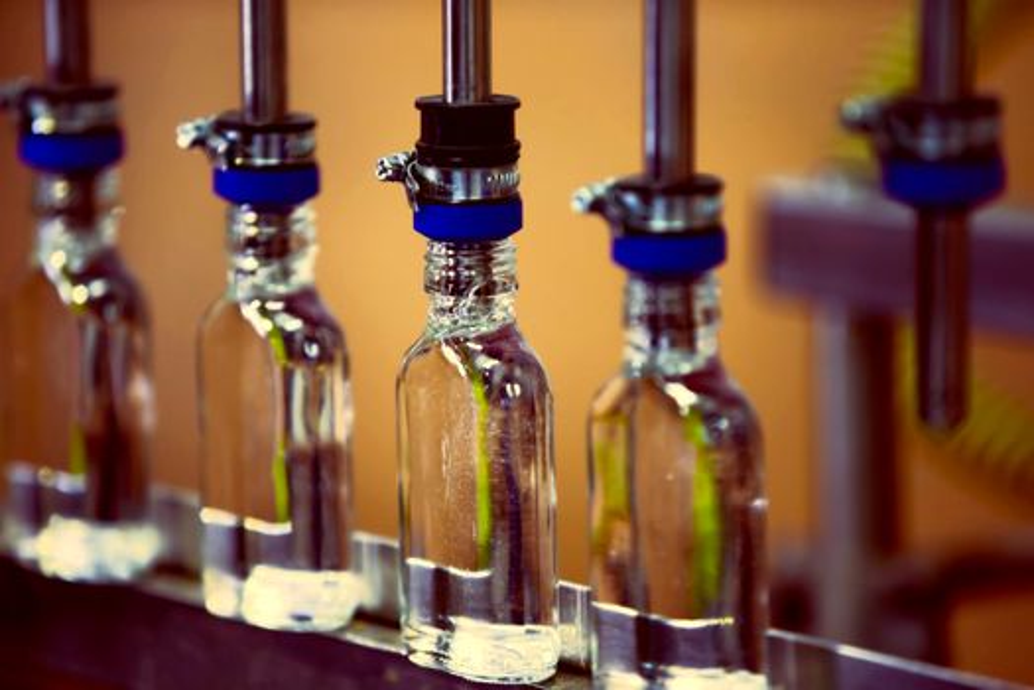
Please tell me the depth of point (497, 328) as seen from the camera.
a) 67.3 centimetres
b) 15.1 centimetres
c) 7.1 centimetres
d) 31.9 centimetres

a

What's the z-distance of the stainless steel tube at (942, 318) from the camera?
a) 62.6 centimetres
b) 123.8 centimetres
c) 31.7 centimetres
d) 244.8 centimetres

a

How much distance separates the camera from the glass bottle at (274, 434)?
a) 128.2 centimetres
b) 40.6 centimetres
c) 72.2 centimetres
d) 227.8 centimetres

c

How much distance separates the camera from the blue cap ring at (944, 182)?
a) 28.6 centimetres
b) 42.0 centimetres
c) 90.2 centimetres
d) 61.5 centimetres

d

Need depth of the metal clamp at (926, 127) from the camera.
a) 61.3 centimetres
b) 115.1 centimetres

a

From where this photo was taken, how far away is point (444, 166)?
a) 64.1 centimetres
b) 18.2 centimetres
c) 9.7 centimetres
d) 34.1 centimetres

a

